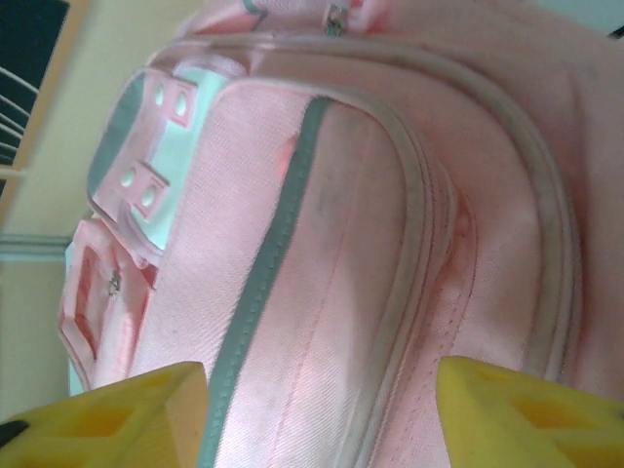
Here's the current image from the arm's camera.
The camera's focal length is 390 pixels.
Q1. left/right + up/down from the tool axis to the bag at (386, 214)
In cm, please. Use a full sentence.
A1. Pointing the fingers straight at the bag at (386, 214) calls for a shift of 2.1 cm to the right and 2.6 cm up.

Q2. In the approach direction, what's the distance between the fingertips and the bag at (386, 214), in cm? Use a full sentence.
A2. To be level with the bag at (386, 214), the gripper must still advance 4.3 cm.

